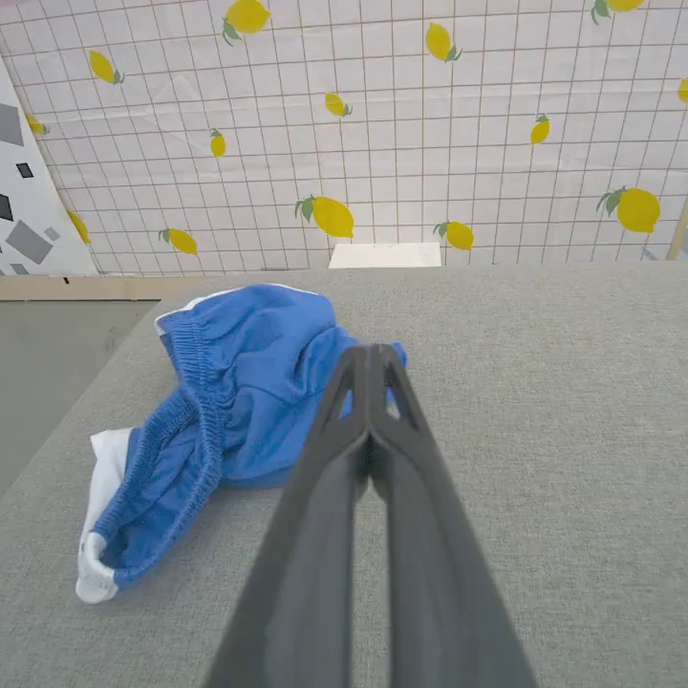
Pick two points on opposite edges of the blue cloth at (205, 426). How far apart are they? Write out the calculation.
Real size ≈ 18.3 cm
Endpoints: (109, 600), (284, 286)
Size in the image = √((284 - 109)² + (600 - 286)²) = 359 px
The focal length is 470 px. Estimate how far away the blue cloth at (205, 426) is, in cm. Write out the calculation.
Distance from the camera = focal length × real size / size in the image = 470 × 18.3 / 359 = 24.0 cm
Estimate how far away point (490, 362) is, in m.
0.327
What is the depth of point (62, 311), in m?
1.154
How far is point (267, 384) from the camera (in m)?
0.239
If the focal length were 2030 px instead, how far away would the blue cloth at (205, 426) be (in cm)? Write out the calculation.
Distance from the camera = focal length × real size / size in the image = 2030 × 18.3 / 359 = 103.5 cm
